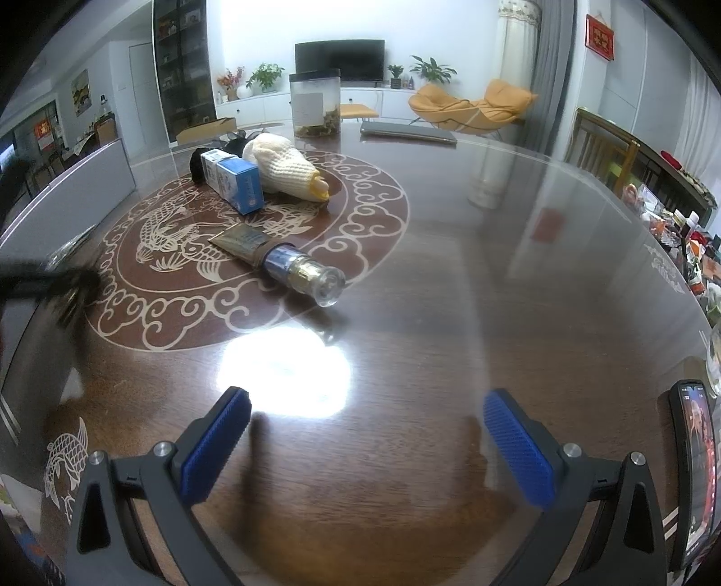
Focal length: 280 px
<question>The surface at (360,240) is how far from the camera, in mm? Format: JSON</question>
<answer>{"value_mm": 201}</answer>
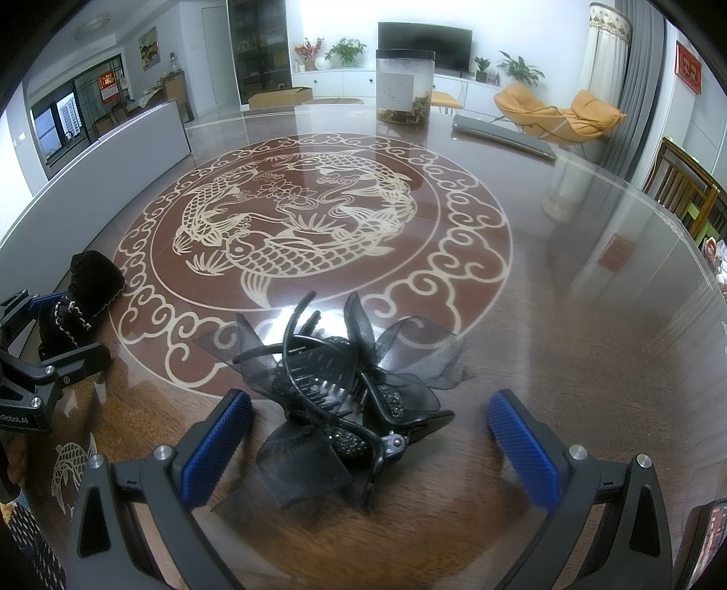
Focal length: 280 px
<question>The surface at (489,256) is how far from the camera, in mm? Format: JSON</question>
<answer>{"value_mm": 169}</answer>
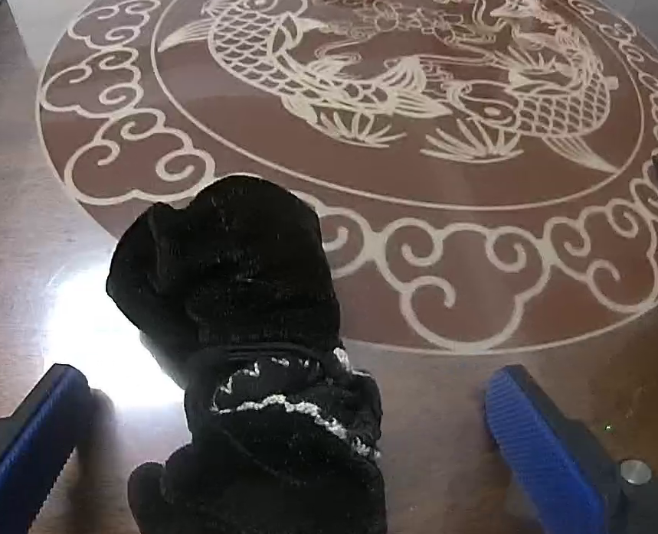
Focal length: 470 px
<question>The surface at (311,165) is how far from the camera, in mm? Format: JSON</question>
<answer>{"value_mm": 159}</answer>
